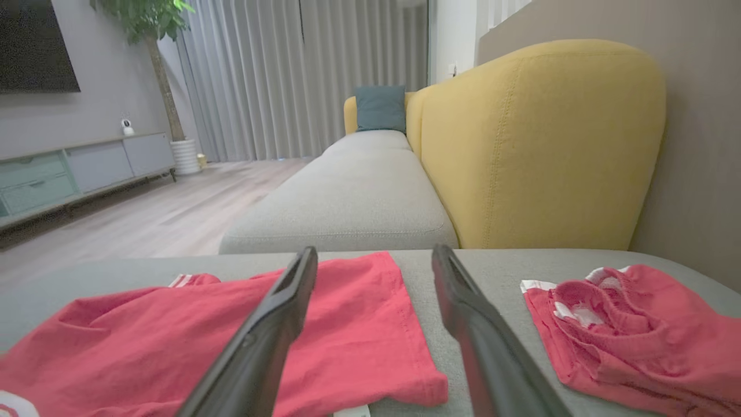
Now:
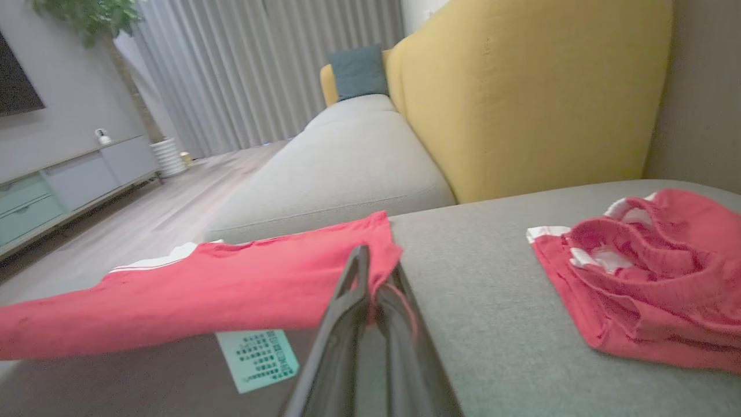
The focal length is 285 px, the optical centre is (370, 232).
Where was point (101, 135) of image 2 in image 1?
[125, 126]
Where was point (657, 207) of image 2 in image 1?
[628, 278]
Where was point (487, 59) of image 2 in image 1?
[503, 129]
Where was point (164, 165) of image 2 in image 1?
[179, 164]
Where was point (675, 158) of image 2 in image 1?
[658, 236]
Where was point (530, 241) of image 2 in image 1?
[523, 291]
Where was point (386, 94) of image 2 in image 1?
[404, 132]
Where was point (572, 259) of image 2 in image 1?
[555, 311]
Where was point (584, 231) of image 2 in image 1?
[567, 289]
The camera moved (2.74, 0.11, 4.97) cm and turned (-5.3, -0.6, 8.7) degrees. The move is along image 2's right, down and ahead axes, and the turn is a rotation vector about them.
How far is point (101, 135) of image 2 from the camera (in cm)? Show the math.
Same point in image 1: (125, 126)
Lens distortion: too large to triangulate
Estimated depth ≈ 253.8 cm
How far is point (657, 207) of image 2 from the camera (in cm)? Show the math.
Same point in image 1: (628, 278)
Lens distortion: too large to triangulate
Estimated depth ≈ 20.3 cm
